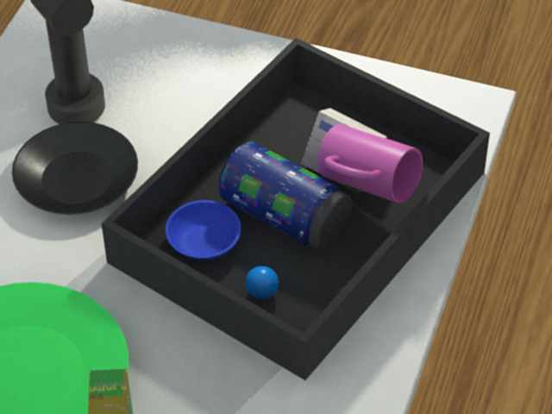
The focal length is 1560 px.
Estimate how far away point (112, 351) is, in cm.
181.8
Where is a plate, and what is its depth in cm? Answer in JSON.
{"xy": [74, 167], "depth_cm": 202.4}
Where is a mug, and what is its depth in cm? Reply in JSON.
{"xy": [370, 163], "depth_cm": 187.0}
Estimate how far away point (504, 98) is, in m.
2.106
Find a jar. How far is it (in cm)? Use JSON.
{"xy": [285, 196], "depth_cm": 189.0}
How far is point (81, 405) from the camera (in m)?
1.777
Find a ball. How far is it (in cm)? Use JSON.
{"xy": [261, 283], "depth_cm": 185.3}
